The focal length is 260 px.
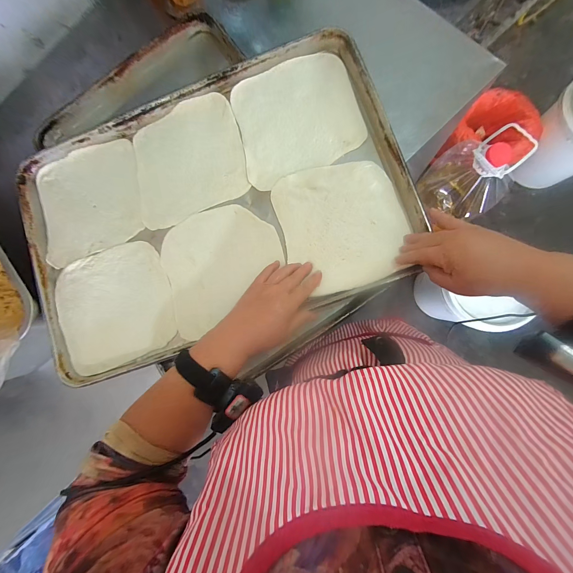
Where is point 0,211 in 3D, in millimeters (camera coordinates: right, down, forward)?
(-483, -127, 443)

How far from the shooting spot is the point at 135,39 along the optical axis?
2.101ft

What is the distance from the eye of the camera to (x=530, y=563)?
4.59 inches

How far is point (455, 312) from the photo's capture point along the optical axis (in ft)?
2.853

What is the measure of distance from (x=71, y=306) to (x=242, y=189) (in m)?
0.348

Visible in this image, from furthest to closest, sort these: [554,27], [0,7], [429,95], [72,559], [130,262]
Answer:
1. [554,27]
2. [0,7]
3. [429,95]
4. [130,262]
5. [72,559]

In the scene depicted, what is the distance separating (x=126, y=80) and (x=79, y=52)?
290 millimetres

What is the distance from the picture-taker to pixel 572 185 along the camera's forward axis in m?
1.194

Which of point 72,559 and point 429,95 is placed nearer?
point 72,559

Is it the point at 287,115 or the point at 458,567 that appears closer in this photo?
the point at 458,567

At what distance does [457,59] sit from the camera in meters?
0.502

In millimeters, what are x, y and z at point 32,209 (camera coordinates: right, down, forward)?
(-447, -135, 462)

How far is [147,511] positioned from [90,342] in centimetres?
31.5

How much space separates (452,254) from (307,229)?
0.651 ft

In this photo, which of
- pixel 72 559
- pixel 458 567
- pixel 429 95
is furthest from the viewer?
pixel 429 95

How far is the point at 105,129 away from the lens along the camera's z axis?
447 mm

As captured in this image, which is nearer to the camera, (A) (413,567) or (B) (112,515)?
(A) (413,567)

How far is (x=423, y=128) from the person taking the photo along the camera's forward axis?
503mm

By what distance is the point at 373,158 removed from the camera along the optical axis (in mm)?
403

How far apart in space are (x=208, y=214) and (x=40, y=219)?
313 millimetres

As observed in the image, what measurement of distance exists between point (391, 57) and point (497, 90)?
2.691 ft

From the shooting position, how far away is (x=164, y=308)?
1.403 feet

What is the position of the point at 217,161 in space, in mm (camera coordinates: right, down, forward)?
(-115, -207, 435)
